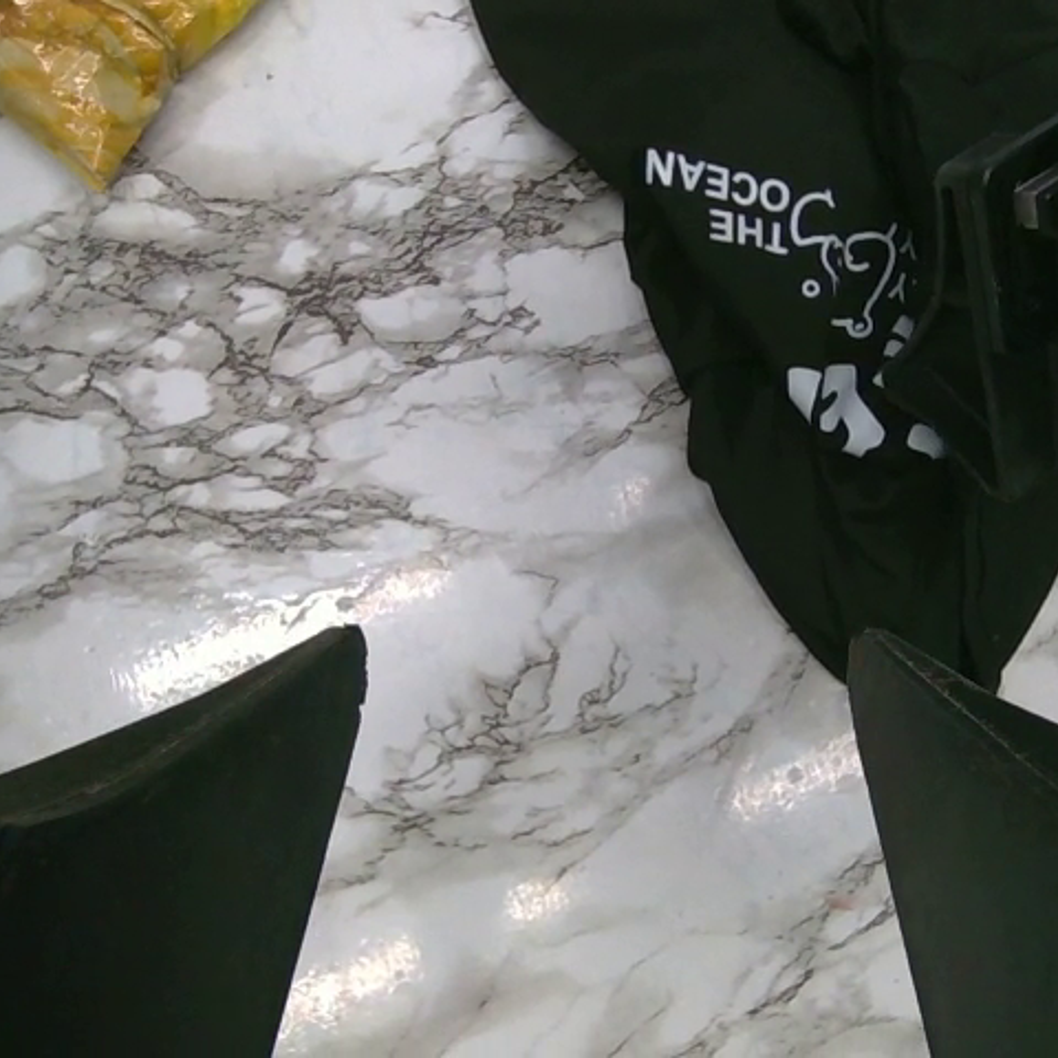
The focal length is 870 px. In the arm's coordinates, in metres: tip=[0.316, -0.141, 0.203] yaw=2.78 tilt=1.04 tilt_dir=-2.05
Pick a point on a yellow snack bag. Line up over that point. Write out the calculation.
Yellow snack bag: pixel (78, 71)
Going straight down, the gripper lands at: (529, 663)
Error right in the image ~ -0.160 m
Error up in the image ~ 0.202 m
Image right, in the arm's axes = (cos(yaw), sin(yaw)) = (cos(2.78), sin(2.78)) = (-0.935, 0.354)
Image up, in the arm's axes = (-sin(yaw), cos(yaw)) = (-0.354, -0.935)
Move = error right * image right + error up * image up = -0.160 * (-0.935, 0.354) + 0.202 * (-0.354, -0.935) = (0.078, -0.246) m
Goal = tip + move = (0.316, -0.141) + (0.078, -0.246) = (0.394, -0.387) m
Length of the move = sqrt(0.078**2 + (-0.246)**2) = 0.258 m
Lined up to begin with (within 0.02 m)? 0.258 >= 0.02, so no
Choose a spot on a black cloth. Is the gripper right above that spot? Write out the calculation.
Black cloth: pixel (774, 137)
Going straight down, the gripper lands at: (529, 663)
Error right in the image ~ 0.089 m
Error up in the image ~ 0.202 m
Image right, in the arm's axes = (cos(yaw), sin(yaw)) = (cos(2.78), sin(2.78)) = (-0.935, 0.354)
Image up, in the arm's axes = (-sin(yaw), cos(yaw)) = (-0.354, -0.935)
Move = error right * image right + error up * image up = 0.089 * (-0.935, 0.354) + 0.202 * (-0.354, -0.935) = (-0.155, -0.157) m
Goal = tip + move = (0.316, -0.141) + (-0.155, -0.157) = (0.161, -0.298) m
Length of the move = sqrt((-0.155)**2 + (-0.157)**2) = 0.221 m
Lined up (within 0.02 m)? 0.221 >= 0.02, so no
